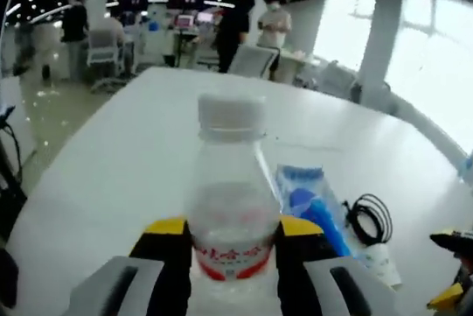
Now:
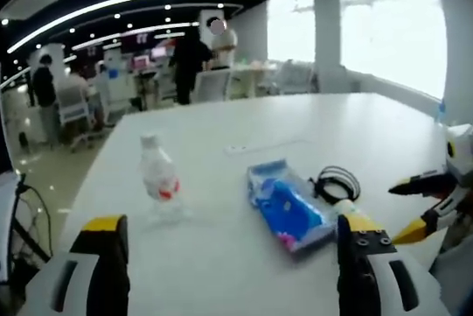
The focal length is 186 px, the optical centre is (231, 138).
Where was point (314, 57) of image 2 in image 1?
[359, 66]
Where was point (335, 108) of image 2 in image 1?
[372, 126]
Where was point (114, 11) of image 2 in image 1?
out of view
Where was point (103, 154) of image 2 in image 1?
[113, 102]
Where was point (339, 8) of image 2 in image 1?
[397, 27]
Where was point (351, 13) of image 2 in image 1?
[407, 36]
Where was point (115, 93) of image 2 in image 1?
[151, 46]
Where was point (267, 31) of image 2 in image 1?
[319, 27]
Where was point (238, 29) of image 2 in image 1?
[290, 16]
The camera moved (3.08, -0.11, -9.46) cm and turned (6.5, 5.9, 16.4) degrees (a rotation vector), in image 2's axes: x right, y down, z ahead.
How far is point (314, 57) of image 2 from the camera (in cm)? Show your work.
Match in image 1: (359, 66)
Lens distortion: too large to triangulate
Depth ≈ 294.8 cm
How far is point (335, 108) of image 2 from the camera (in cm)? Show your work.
Match in image 1: (372, 126)
Lens distortion: too large to triangulate
Depth ≈ 94.4 cm
